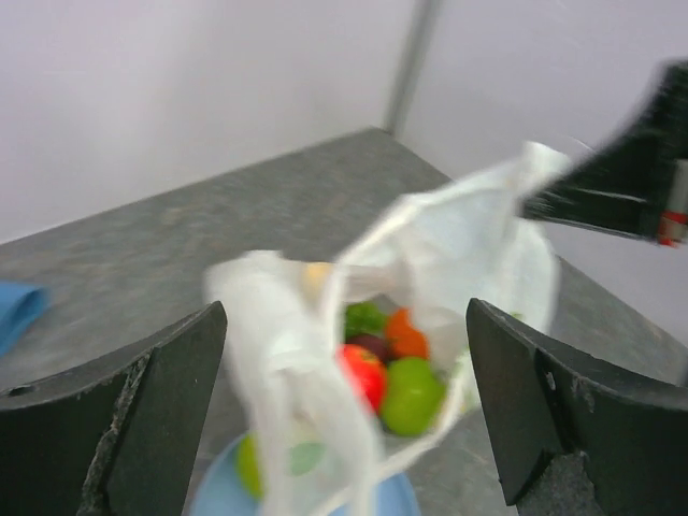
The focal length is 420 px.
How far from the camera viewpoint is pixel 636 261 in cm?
68.1

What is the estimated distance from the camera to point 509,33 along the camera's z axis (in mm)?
692

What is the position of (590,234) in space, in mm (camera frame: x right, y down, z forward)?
(412, -42, 716)

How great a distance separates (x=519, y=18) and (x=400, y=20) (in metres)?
0.209

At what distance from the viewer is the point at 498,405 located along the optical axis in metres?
0.119

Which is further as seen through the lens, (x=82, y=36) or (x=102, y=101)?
(x=102, y=101)

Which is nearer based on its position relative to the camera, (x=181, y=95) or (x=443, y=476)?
(x=443, y=476)

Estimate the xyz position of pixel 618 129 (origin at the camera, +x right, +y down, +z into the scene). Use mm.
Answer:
(408, -198, 634)

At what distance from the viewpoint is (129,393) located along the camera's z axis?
85mm

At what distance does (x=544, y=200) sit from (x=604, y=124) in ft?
1.534

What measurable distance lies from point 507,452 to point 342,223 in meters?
0.577

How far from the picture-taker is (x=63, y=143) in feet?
1.659

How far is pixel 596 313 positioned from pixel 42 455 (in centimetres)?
73.1

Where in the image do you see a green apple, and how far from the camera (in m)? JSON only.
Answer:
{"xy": [411, 395], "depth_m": 0.416}

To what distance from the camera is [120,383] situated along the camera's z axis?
0.083m

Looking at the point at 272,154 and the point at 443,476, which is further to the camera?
the point at 272,154

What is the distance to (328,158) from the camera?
79.3cm

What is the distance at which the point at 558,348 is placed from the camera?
0.100 metres
